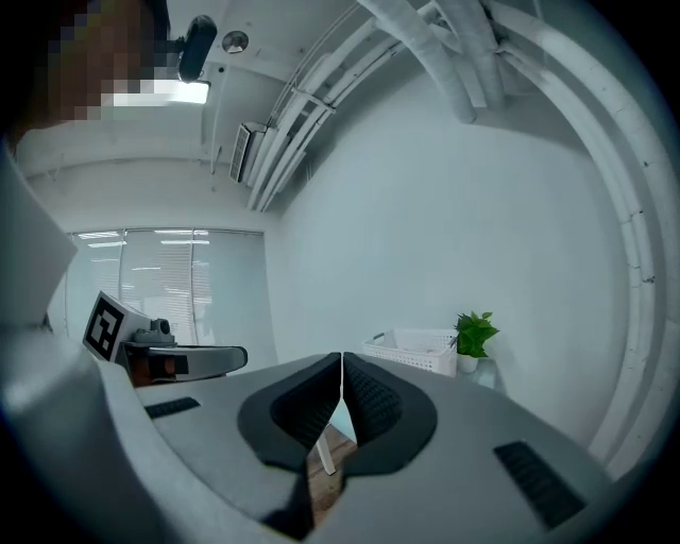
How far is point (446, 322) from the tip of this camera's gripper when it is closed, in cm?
85.6

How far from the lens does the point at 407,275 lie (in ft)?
2.969

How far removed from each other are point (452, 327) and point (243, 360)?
891mm

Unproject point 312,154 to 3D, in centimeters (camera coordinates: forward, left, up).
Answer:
(172.6, 35.8, 147.2)

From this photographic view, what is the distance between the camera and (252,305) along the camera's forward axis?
218.6 cm

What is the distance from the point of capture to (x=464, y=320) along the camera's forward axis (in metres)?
0.555

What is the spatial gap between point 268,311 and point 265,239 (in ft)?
3.765

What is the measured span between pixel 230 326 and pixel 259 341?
1.606 feet

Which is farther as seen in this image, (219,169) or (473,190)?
(219,169)

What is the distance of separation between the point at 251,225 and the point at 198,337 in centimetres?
181.4

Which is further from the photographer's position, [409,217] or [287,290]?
[287,290]

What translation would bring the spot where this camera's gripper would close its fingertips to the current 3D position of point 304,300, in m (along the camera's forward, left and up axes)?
(1.792, 0.443, -0.280)

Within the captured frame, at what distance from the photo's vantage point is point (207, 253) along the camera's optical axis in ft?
6.206

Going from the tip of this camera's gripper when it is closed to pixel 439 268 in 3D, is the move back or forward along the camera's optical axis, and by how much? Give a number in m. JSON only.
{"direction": "forward", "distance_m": 0.655}

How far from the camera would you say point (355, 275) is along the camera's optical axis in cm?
123.5

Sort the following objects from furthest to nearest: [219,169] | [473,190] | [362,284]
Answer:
[219,169] → [362,284] → [473,190]

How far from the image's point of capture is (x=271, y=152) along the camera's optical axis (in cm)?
138.8

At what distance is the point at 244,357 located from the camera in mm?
148

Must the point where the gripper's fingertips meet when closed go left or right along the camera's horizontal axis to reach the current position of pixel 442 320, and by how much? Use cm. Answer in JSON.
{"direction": "right", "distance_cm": 53.6}

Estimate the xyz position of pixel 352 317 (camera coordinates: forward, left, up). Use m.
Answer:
(1.273, -0.086, -0.361)

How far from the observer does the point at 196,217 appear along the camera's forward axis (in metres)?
1.802

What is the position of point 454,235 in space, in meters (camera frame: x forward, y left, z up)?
(0.694, -0.559, 0.186)

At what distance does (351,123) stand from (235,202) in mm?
2057

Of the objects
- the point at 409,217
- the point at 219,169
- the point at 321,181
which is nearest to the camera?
the point at 409,217

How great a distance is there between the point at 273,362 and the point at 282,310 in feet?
2.775

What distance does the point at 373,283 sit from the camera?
110.1cm

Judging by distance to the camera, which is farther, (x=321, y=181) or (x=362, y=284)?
(x=321, y=181)
